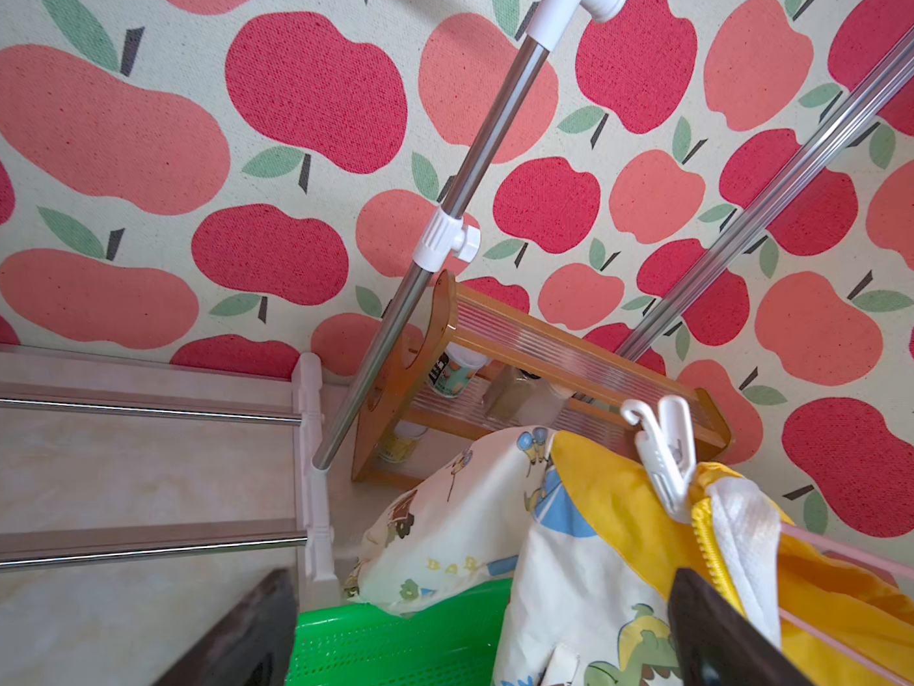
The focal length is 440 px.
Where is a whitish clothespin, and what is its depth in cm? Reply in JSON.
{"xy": [663, 442], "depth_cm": 20.9}
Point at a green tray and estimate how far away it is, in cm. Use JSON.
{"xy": [386, 676], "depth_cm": 47.0}
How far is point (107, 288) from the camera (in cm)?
51.7
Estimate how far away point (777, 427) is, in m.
0.71
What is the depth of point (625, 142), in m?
0.62
